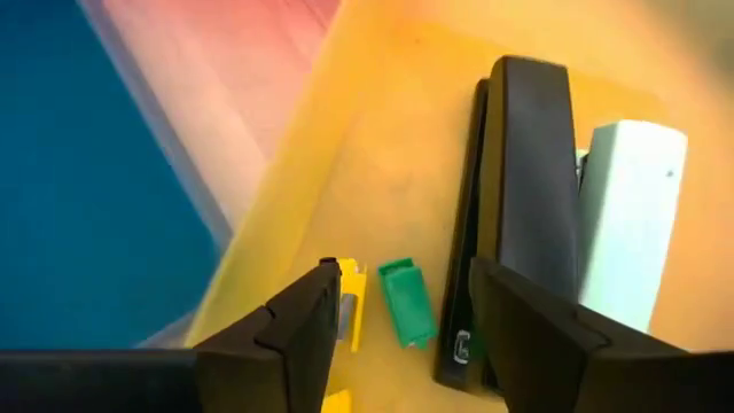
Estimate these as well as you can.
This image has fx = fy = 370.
Compared with the yellow plastic bin at (379, 172), the black stapler at (522, 196) sits to the right in the photo.
Gripper direction (vertical, image) to get closer to the black stapler at (522, 196): up.
